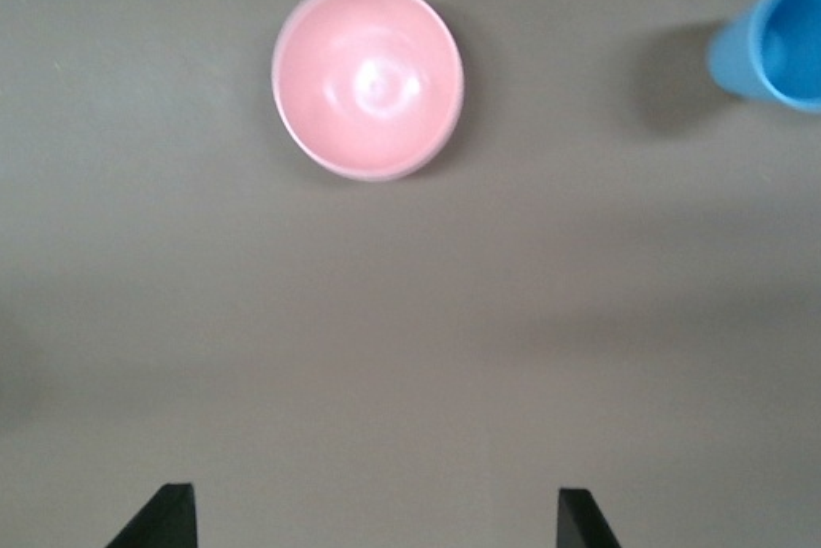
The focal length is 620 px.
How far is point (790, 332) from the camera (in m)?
0.515
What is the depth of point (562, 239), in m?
0.509
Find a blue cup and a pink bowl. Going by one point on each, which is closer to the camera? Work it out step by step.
Blue cup: at (817, 45), depth ≈ 42.5 cm
Pink bowl: at (367, 84), depth ≈ 48.0 cm
Compare the depths: 42.5 < 48.0
Closer: blue cup
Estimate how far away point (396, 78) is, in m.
0.477
